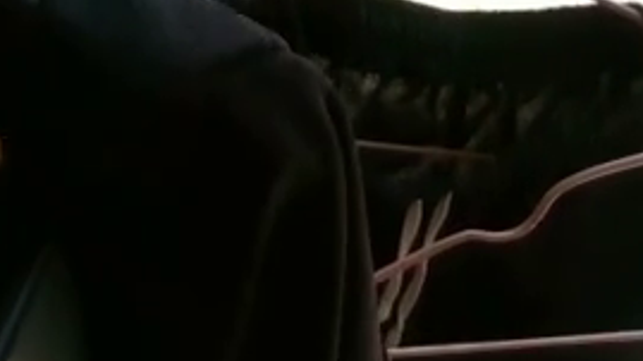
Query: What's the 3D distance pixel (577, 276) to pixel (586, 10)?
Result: 22 cm
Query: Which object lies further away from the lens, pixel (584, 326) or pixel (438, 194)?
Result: pixel (584, 326)
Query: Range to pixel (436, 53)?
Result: 48 cm
